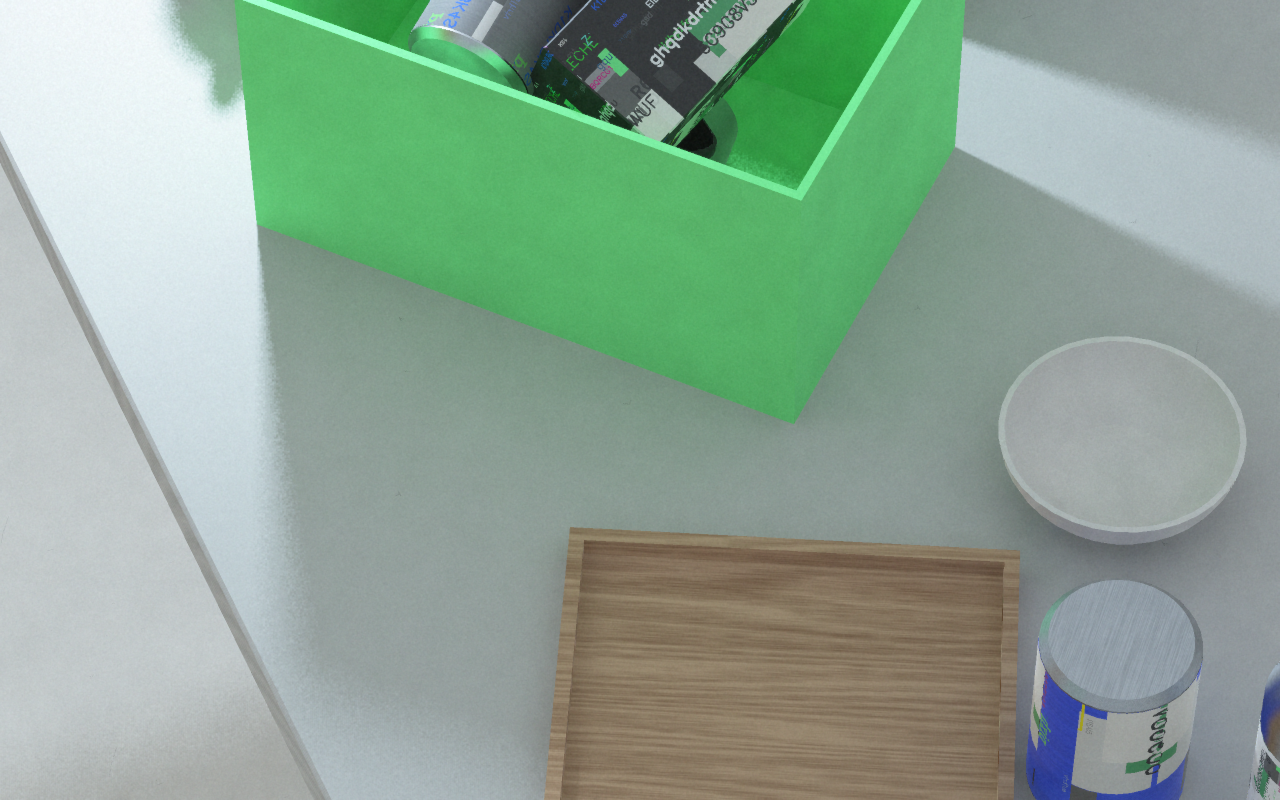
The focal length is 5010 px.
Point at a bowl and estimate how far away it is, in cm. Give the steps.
Pixel: (1121, 439)
Endpoints: (999, 420), (1243, 460)
Size in pixels = sqrt((1243 - 999)^2 + (460 - 420)^2) = 247 px
True size ≈ 11.9 cm
Distance = focal length * true size / size in pixels = 5010 * 11.9 / 247 = 241.4 cm
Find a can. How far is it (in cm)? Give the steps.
Pixel: (1113, 694)
Endpoints: (1034, 684), (1196, 700)
Size in pixels = sqrt((1196 - 1034)^2 + (700 - 684)^2) = 163 px
True size ≈ 7.3 cm
Distance = focal length * true size / size in pixels = 5010 * 7.3 / 163 = 224.4 cm
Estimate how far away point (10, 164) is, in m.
2.576
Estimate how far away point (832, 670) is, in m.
2.369
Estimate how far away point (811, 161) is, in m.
2.565
